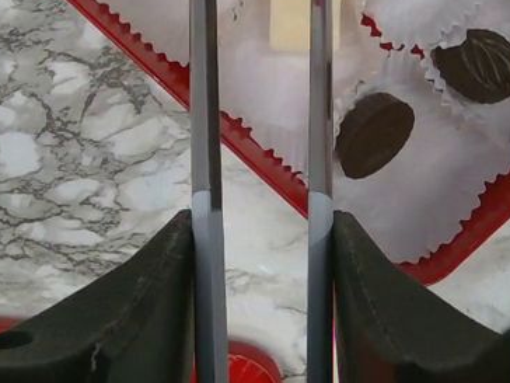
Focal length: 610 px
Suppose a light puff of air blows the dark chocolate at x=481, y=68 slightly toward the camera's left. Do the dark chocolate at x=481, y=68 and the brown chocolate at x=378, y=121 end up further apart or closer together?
closer together

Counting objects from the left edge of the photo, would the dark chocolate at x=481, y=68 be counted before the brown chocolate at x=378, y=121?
no

